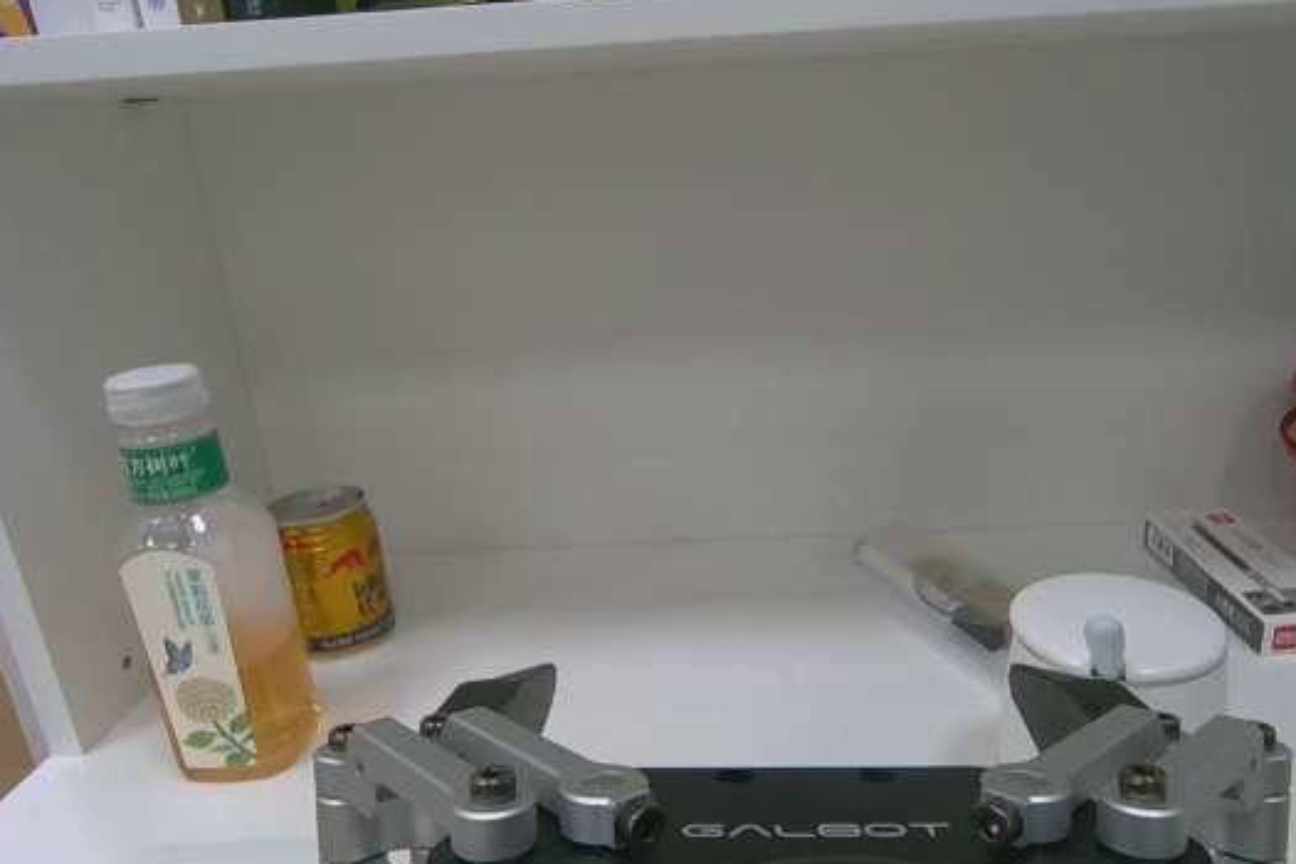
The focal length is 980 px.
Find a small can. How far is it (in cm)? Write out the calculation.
Location: (332, 551)
Opposite edges: (315, 488), (357, 646)
Size in the image = sqrt((357 - 315)^2 + (646 - 488)^2) = 163 px
Physical size: about 10.0 cm
Distance from the camera = focal length * physical size / size in the image = 980 * 10.0 / 163 = 60.1 cm
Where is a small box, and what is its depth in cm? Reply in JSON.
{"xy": [1277, 606], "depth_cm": 54.2}
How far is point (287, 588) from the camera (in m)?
0.49
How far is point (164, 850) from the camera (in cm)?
43.4
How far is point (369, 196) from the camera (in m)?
0.65
